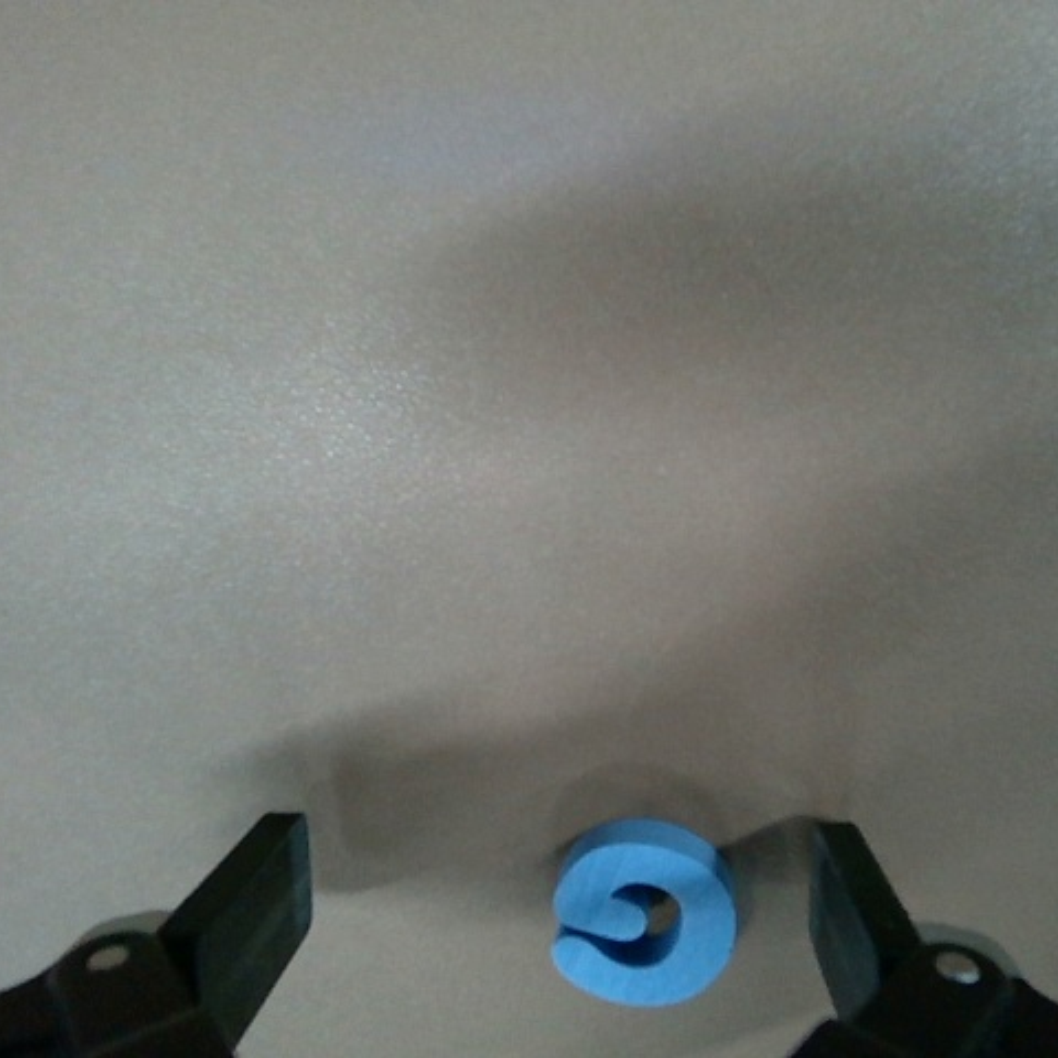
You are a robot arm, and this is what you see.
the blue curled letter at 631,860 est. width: 3.0 cm.
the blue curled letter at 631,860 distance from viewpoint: 14.4 cm.
